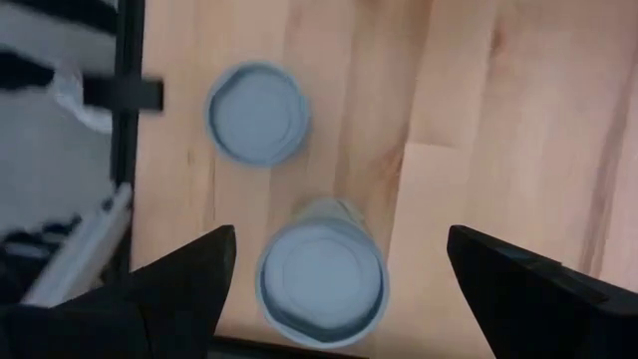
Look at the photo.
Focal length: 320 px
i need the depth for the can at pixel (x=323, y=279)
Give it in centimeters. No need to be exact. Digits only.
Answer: 16
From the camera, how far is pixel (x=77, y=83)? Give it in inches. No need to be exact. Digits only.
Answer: 9
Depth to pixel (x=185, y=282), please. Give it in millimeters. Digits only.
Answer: 72
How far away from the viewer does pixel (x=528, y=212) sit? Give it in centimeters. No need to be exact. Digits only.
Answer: 22
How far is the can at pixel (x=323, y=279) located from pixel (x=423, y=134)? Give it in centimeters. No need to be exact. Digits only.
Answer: 12
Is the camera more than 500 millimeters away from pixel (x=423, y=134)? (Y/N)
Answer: N
